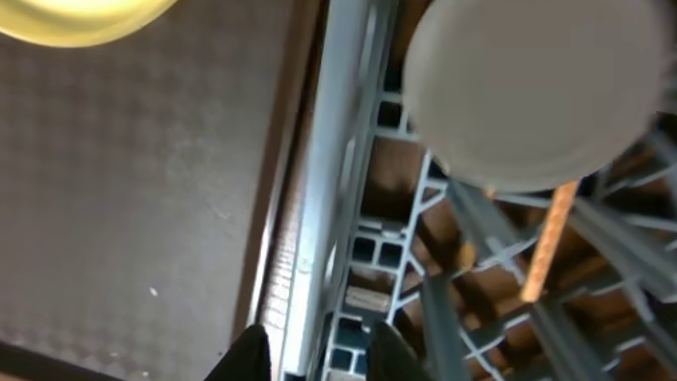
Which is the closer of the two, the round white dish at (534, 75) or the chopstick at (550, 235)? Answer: The round white dish
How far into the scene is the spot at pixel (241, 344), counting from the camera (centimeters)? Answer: 7.7 cm
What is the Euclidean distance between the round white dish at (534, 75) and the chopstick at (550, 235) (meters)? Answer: 0.117 m
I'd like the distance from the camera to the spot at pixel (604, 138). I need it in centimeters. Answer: 10.5 cm
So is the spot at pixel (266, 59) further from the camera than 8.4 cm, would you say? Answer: Yep
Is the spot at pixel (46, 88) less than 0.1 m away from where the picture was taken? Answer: Nope
